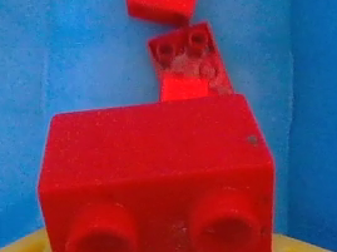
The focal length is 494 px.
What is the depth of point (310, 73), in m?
0.23
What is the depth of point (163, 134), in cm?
6.9
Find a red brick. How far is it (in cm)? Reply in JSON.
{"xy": [156, 202], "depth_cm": 6.3}
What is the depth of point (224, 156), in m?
0.06
